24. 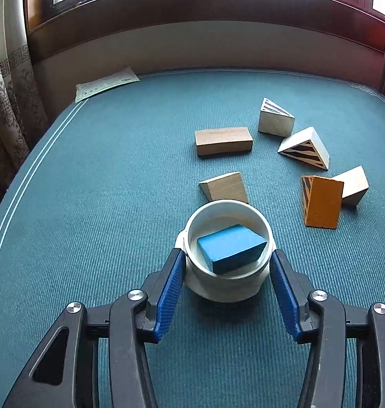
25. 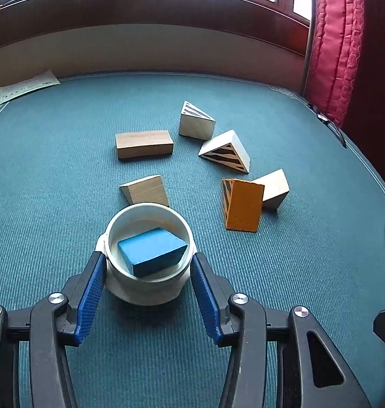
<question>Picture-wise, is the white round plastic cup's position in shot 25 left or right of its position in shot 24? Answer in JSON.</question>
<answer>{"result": "left"}</answer>
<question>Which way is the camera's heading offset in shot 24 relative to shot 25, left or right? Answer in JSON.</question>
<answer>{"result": "left"}</answer>
